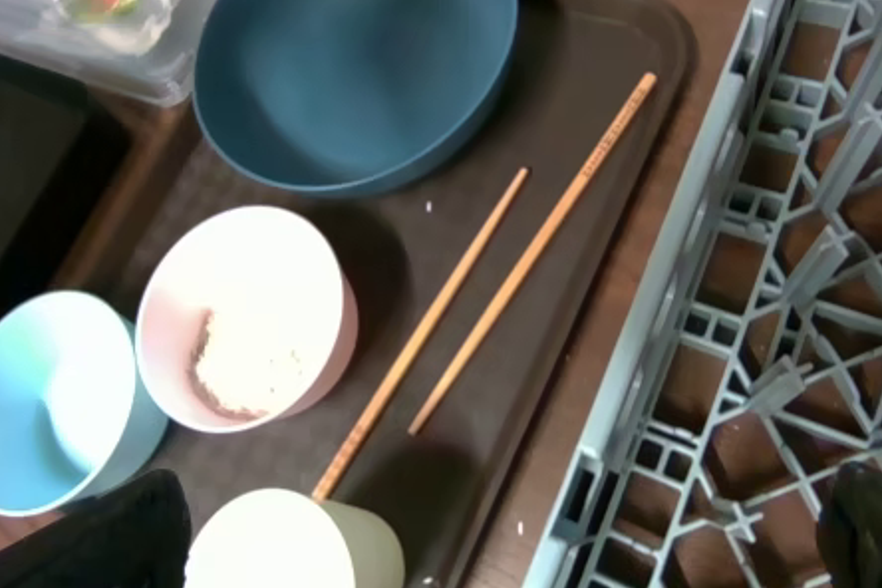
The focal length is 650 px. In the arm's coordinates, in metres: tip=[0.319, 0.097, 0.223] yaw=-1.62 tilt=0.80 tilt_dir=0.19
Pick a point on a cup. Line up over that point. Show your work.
Cup: pixel (56, 422)
Spot straight below the gripper: (593, 520)
Error right in the image ~ -0.323 m
Error up in the image ~ 0.051 m
Image right, in the arm's axes = (cos(yaw), sin(yaw)) = (cos(-1.62), sin(-1.62)) = (-0.049, -0.999)
Image up, in the arm's axes = (-sin(yaw), cos(yaw)) = (0.999, -0.049)
Move = error right * image right + error up * image up = -0.323 * (-0.049, -0.999) + 0.051 * (0.999, -0.049) = (0.067, 0.320) m
New position = tip + move = (0.319, 0.097) + (0.067, 0.320) = (0.386, 0.417) m
Length of the move = sqrt(0.067**2 + 0.320**2) = 0.327 m
Lined up before the move (within 0.02 m)? 0.327 >= 0.02, so no
